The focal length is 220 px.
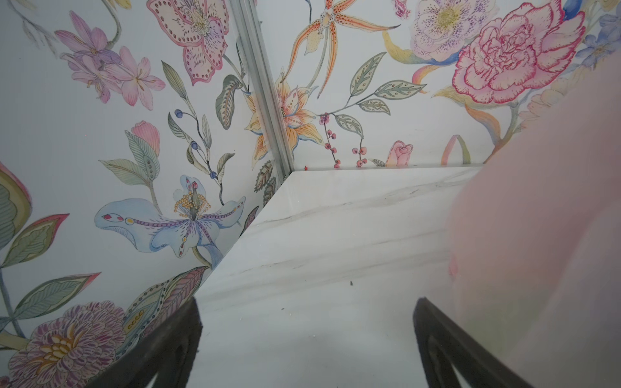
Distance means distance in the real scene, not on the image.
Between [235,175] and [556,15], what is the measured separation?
1.837ft

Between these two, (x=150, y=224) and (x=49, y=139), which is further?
(x=150, y=224)

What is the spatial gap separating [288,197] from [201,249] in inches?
6.92

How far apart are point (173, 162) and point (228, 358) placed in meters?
0.250

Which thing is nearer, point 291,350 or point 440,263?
point 291,350

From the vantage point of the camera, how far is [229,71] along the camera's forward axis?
0.415 meters

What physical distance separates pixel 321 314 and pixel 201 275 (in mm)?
236

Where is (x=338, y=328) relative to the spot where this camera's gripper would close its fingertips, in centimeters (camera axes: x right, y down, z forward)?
(3.1, 7.6, 11.8)

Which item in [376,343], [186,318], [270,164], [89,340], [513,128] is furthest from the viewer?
[270,164]

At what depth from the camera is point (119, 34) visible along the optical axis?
0.840 feet

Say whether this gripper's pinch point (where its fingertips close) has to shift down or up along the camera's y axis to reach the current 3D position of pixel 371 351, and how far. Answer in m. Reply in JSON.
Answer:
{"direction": "down", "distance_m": 0.083}

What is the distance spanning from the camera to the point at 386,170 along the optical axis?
0.447 m

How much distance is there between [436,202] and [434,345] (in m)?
0.295

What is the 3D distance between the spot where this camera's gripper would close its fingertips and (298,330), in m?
0.149

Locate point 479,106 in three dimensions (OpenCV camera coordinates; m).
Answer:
(0.310, -0.139, 0.392)

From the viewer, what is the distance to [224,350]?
0.216m

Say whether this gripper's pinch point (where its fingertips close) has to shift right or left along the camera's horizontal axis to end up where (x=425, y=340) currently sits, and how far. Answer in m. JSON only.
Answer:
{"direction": "right", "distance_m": 0.047}

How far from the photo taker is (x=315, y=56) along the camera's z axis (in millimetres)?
443

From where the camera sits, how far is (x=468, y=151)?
0.428 meters

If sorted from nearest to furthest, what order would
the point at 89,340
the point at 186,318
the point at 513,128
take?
the point at 186,318 → the point at 89,340 → the point at 513,128

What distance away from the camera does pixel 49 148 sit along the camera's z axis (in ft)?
0.682

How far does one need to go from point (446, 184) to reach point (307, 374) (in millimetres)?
331

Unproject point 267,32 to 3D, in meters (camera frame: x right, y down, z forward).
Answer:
(-0.083, -0.302, 0.450)

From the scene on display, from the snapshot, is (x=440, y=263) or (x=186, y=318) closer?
(x=186, y=318)

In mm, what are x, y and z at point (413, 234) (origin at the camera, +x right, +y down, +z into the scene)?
(141, 57, 291)

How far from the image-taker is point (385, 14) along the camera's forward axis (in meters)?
0.377

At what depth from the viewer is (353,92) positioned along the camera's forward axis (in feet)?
1.487
